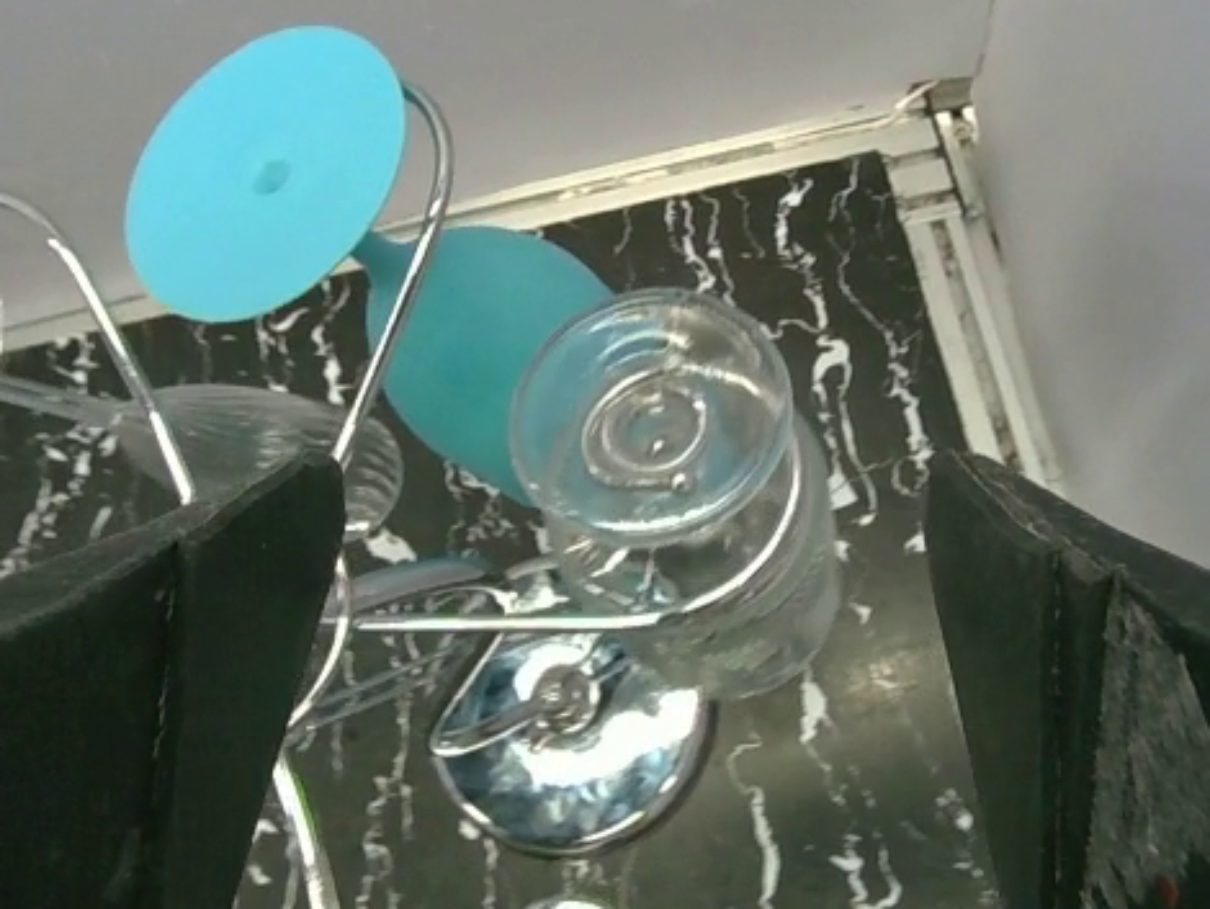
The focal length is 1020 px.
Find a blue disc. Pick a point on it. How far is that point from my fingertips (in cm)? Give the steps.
Where the fingertips would meet: at (631, 468), depth: about 14.9 cm
Blue disc: at (263, 176), depth: about 23.1 cm
Ahead = object depth - fingertip depth = 23.1 - 14.9 = 8.2 cm
Right of the fingertips: about -8.9 cm
Down from the fingertips: about -5.8 cm
Distance = sqrt(ahead^2 + right^2 + down^2) = sqrt(8.2^2 + (-8.9)^2 + (-5.8)^2) = 13.4 cm
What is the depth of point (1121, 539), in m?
0.107
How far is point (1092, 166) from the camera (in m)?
0.439
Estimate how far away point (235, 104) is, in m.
0.240
